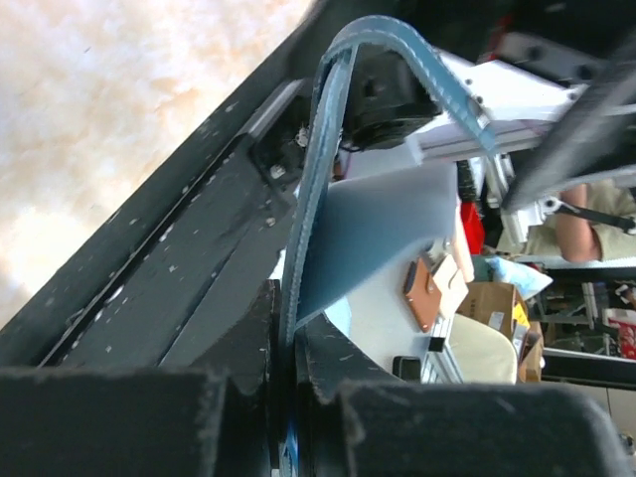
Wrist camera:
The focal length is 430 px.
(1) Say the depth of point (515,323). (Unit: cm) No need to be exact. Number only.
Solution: 304
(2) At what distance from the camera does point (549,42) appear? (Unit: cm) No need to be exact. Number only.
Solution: 18
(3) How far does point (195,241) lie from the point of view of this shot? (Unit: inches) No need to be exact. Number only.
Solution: 14
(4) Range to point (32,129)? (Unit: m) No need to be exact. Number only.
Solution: 0.25
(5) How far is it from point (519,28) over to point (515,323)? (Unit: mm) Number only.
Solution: 3198
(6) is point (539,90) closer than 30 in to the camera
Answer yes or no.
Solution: Yes
